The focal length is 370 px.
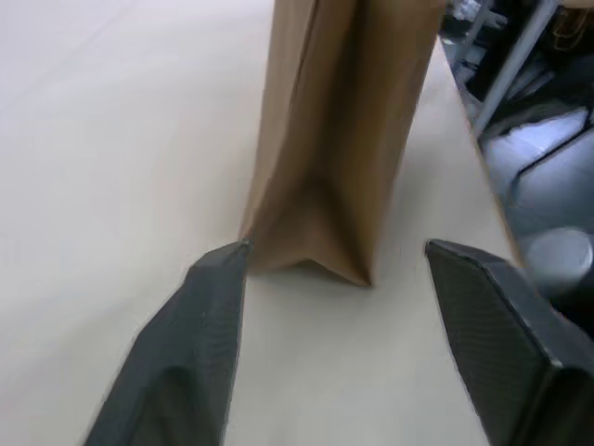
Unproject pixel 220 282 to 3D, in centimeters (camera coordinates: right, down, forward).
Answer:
(-1.5, 1.1, 7.4)

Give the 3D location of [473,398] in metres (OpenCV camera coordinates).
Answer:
(0.038, 0.036, 0.077)

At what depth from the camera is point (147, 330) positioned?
0.210 ft

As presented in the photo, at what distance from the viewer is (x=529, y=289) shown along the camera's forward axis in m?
0.07

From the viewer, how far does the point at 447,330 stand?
0.300 feet

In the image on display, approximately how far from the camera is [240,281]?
88 mm

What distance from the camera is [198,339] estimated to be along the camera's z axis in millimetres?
61

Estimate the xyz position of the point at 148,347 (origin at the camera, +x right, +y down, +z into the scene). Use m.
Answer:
(-0.024, 0.020, 0.061)

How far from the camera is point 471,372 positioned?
0.08m

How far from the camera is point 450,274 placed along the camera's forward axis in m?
0.09

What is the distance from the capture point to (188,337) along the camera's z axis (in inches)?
2.40

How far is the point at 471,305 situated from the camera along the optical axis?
0.08 meters
